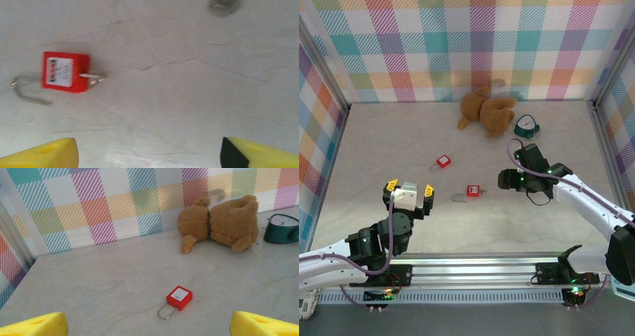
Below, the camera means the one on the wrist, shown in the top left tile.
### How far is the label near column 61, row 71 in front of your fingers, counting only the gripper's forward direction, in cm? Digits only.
12.7

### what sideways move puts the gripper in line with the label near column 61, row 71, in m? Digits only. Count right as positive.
-0.086

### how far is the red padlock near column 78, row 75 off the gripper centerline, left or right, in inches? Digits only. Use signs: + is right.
-2.7

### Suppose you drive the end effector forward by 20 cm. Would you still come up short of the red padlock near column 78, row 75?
nope

